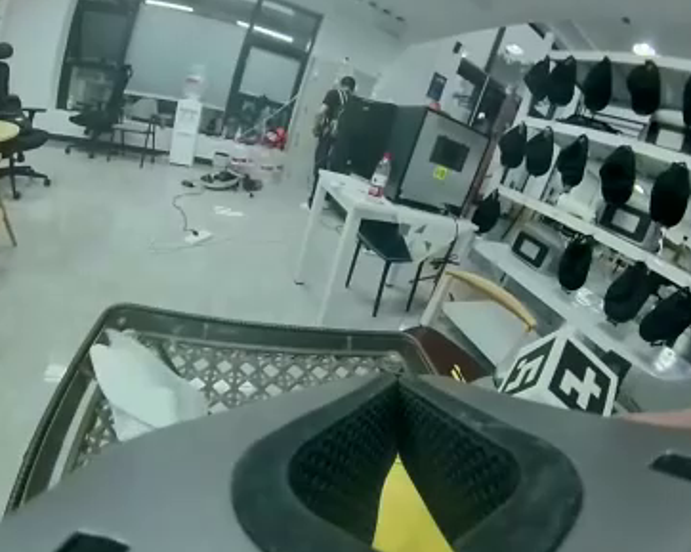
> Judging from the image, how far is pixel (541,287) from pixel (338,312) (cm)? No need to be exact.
112 centimetres
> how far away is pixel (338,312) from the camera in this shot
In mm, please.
1737 millimetres
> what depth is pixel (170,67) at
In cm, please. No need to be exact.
304 centimetres
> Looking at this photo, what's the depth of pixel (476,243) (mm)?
1565 millimetres
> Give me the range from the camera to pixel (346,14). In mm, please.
3089 millimetres
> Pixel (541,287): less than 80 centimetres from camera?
no
